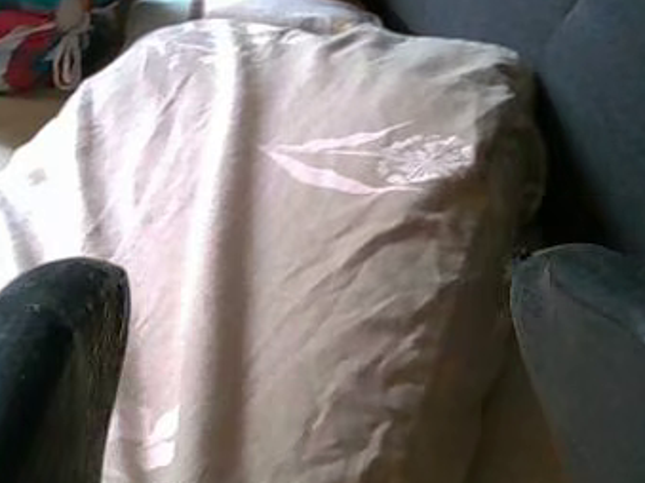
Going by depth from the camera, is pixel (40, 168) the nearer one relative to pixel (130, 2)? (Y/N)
Y
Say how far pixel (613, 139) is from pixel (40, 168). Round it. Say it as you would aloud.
forty centimetres
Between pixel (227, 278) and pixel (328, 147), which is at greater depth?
pixel (328, 147)
